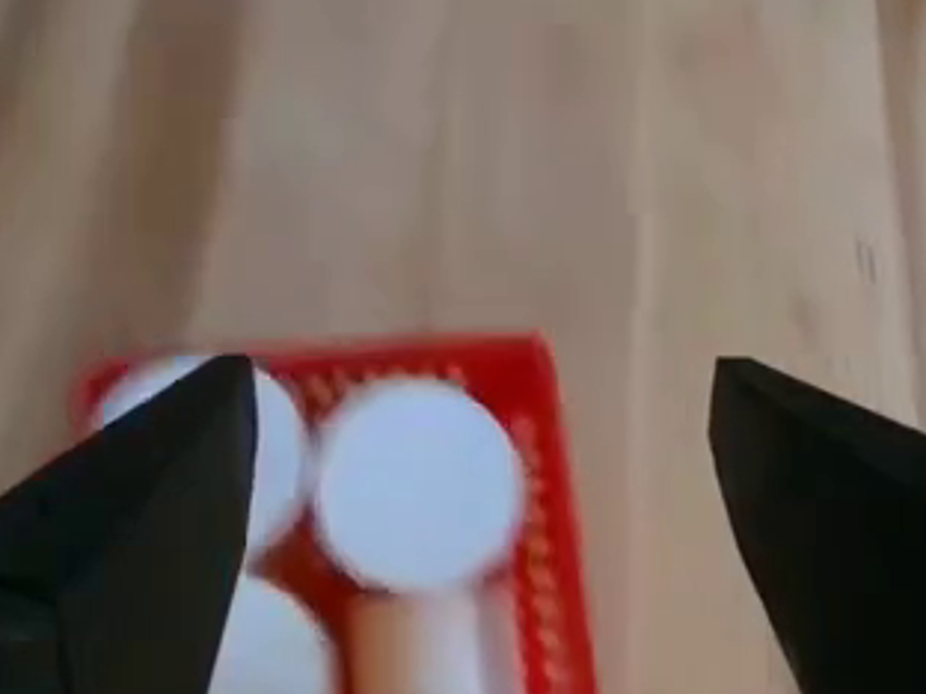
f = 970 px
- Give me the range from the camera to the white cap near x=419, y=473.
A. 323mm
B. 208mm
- B.
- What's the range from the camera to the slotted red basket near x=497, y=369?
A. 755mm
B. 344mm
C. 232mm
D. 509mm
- C.
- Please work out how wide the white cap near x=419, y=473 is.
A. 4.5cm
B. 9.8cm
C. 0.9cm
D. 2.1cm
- A.
